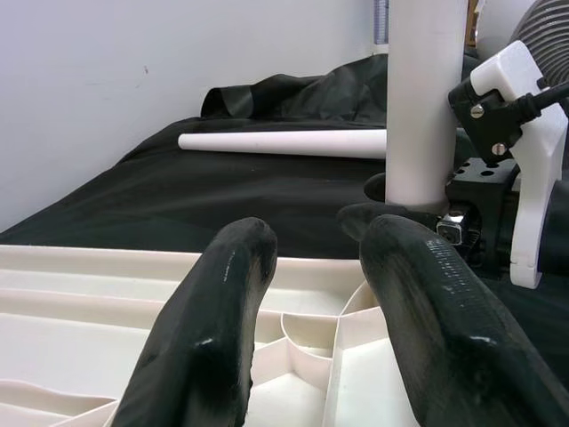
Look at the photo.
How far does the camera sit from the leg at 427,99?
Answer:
Around 7.5 in
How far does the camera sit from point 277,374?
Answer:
Around 8.3 in
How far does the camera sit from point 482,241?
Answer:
Around 7.5 in
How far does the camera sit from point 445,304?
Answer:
Around 2.4 in
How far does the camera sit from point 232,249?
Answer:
Around 3.0 in
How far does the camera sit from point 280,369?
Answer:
Around 8.3 in
